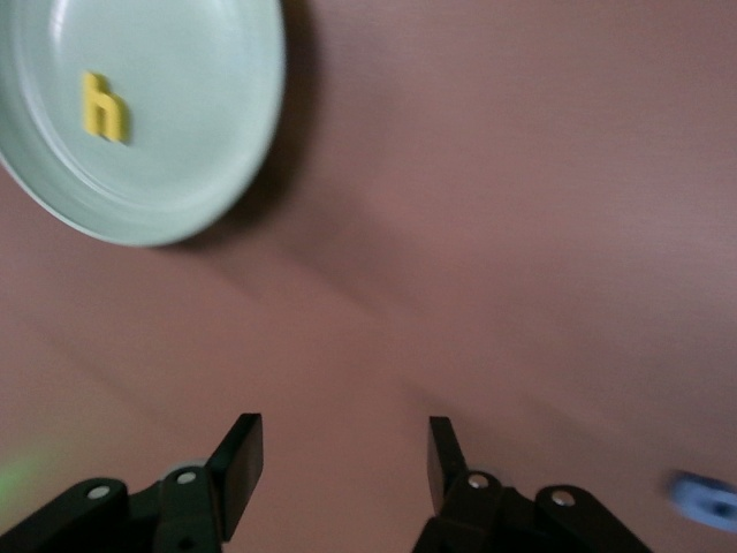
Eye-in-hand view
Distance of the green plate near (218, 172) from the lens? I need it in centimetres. Its depth is about 24.3 centimetres.
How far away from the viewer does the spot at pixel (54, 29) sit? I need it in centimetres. It's roughly 24.7 centimetres from the lens.
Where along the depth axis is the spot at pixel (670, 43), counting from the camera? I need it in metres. Approximately 0.185 metres.
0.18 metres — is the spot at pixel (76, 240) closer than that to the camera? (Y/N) N
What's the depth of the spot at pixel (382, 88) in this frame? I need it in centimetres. Maybe 21.7 centimetres.
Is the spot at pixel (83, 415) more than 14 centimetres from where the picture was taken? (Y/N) Y
